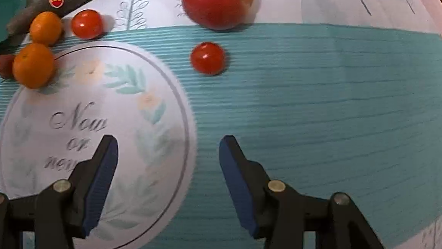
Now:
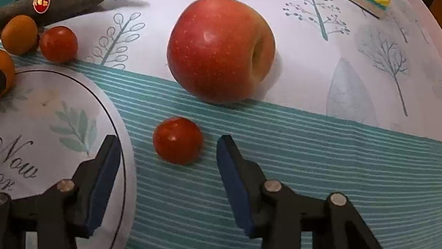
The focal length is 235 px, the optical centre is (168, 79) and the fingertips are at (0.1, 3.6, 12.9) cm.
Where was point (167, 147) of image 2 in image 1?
[204, 64]
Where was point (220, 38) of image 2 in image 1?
out of view
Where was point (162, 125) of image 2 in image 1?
[194, 50]
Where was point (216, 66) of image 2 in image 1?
[220, 1]
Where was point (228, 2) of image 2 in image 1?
out of view
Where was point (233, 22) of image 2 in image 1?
out of view
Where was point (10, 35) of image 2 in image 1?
[40, 30]
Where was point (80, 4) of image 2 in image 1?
out of view
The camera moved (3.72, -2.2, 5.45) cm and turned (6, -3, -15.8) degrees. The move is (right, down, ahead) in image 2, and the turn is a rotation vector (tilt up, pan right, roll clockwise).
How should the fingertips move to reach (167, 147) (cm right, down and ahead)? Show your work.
In image 1: (204, 64)
Lens distortion: small
Corrected for the turn = (204, 64) rotated by (-6, 3, 15.8) degrees = (216, 100)
Disparity in x = 216 - 167 = 49 px
Pixels from centre = 216 - 168 = 48 px
Depth = (focal length * move right - pixels from centre * move ahead) / disparity = (235 * 3.72 - 48 * 5.45) / 49 = (874.2 - 261.6) / 49 = 612.6 / 49 = 12.5 cm
Right of the camera ~ 0.0 cm
Down from the camera ~ 3.8 cm
From the fingertips = (right, down, depth) - fingertips = (0.0, 3.8, 12.5) - (0.1, 3.6, 12.9) = (-0.1, 0.2, -0.4) cm
If I closed now, would that point be between the fingertips? yes
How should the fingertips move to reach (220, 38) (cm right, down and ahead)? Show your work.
In image 1: out of view, so can't triangulate
Depth by eye ~ 11.7 cm
Right of the camera = (x - centre x) * depth / focal length = (220 - 168) * 11.7 / 235 = 2.6 cm
Down from the camera = (y - centre y) * depth / focal length = (38 - 79) * 11.7 / 235 = -2.0 cm
From the fingertips = (right, down, depth) - fingertips = (2.6, -2.0, 11.7) - (0.1, 3.6, 12.9) = (2.5, -5.6, -1.2) cm
If I closed now, would that point be between the fingertips? no
